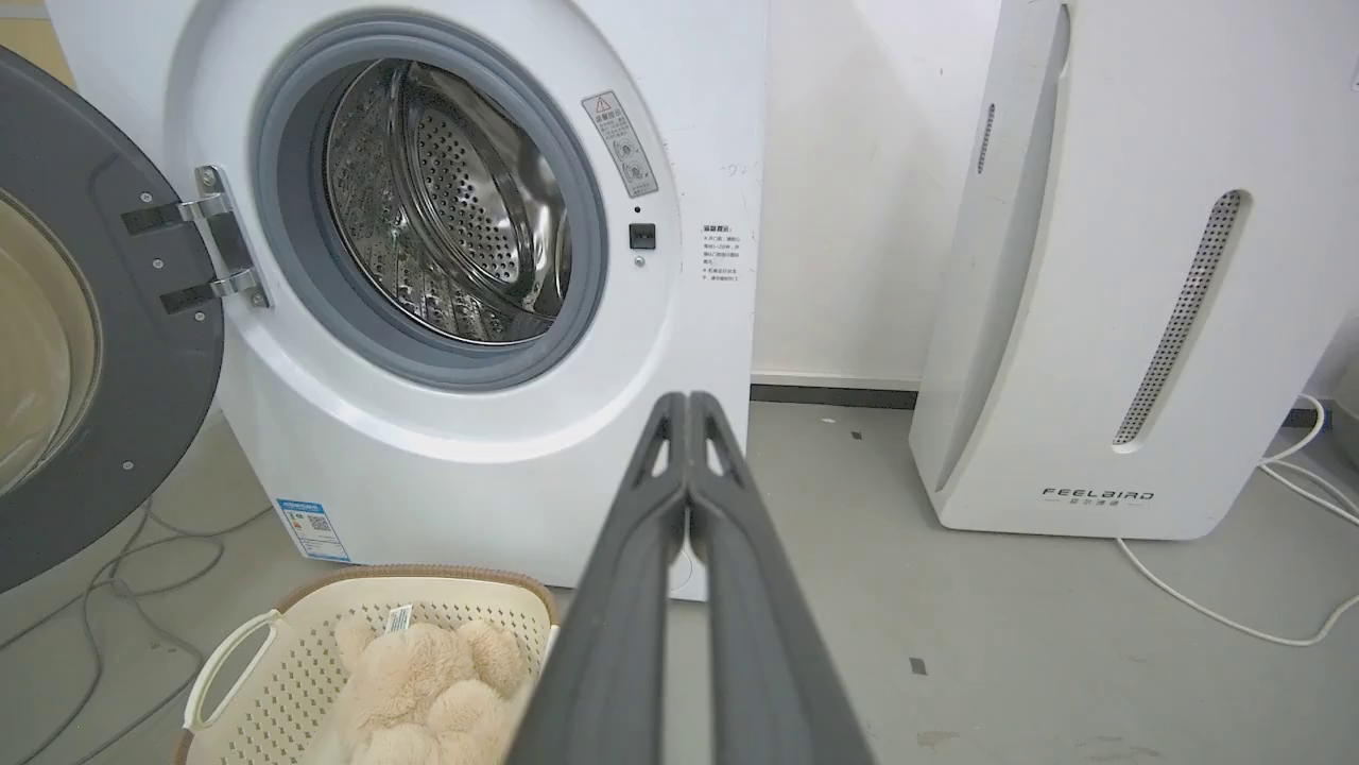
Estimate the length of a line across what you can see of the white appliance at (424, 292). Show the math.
Physical span ≈ 54.7 cm
Edges: (125, 292), (754, 292)
Span in pixels = 754 - 125 = 629 px
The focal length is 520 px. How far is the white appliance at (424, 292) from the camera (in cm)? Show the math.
Distance from the camera = focal length × physical span / span in pixels = 520 × 54.7 / 629 = 45.2 cm
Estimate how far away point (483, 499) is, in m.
0.609
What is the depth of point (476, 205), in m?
0.832
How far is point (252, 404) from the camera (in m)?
0.585
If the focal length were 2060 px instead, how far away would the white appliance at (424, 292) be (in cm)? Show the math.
Distance from the camera = focal length × physical span / span in pixels = 2060 × 54.7 / 629 = 179.1 cm
